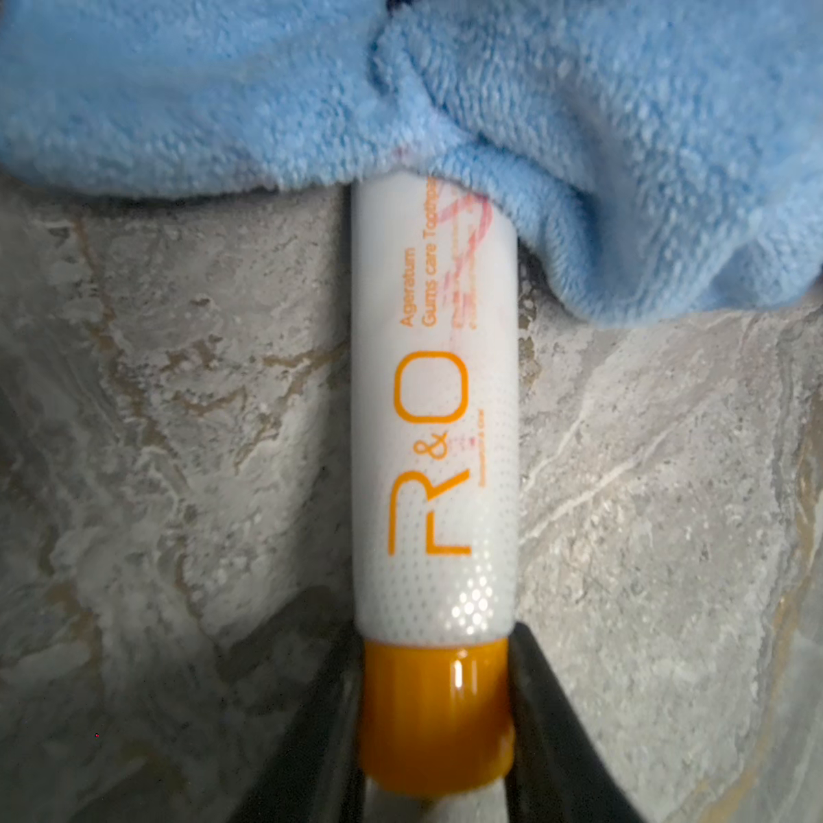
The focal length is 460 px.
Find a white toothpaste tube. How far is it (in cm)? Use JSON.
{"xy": [433, 350], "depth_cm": 9.0}
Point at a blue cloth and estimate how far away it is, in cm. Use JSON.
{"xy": [644, 127], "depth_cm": 8.1}
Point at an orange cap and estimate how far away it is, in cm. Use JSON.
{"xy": [433, 724], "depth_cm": 7.7}
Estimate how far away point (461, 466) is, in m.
0.09
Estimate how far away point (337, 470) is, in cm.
10.8
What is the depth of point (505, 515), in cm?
8.9
